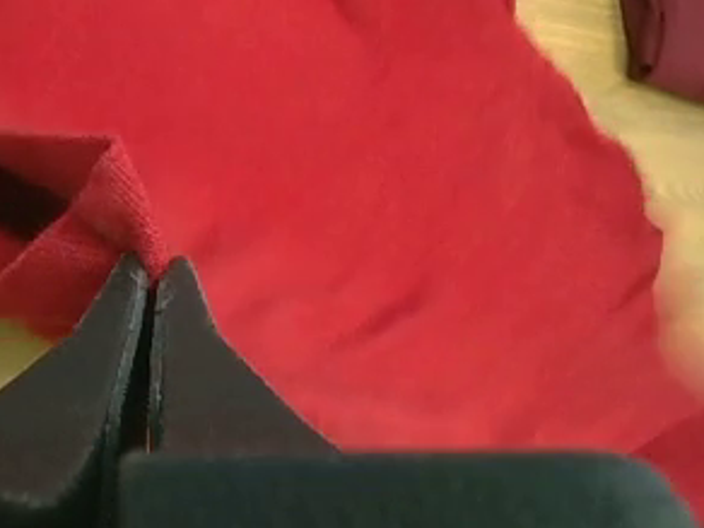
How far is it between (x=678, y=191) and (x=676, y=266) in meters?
0.059

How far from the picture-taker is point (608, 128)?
0.705m

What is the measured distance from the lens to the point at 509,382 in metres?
0.582

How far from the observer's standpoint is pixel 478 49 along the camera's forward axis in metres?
0.586

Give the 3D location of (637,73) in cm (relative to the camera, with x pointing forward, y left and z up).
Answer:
(72.3, -20.7, 14.1)

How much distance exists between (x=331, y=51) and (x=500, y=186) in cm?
14.7

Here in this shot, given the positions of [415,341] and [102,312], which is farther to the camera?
[415,341]

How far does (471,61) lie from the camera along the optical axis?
58.5cm

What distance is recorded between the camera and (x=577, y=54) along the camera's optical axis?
2.269 feet

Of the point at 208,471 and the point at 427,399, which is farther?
the point at 427,399

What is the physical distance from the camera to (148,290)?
0.126 metres

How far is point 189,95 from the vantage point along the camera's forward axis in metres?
0.448

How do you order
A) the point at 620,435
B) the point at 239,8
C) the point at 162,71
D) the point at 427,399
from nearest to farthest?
the point at 162,71 < the point at 239,8 < the point at 427,399 < the point at 620,435

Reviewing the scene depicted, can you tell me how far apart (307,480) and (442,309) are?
520mm

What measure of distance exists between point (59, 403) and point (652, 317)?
63.8 centimetres

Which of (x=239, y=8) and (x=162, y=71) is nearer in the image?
(x=162, y=71)

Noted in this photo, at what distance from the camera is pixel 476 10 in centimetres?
57.9

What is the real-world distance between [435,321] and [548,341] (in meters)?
0.100

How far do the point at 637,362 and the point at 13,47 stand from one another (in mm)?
464

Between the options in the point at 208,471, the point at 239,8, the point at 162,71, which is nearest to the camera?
the point at 208,471

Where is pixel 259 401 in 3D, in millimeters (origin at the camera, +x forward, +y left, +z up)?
(90, 9, -13)

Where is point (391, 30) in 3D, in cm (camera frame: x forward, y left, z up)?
(54.8, -2.3, 13.6)

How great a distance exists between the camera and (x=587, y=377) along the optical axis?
2.086ft
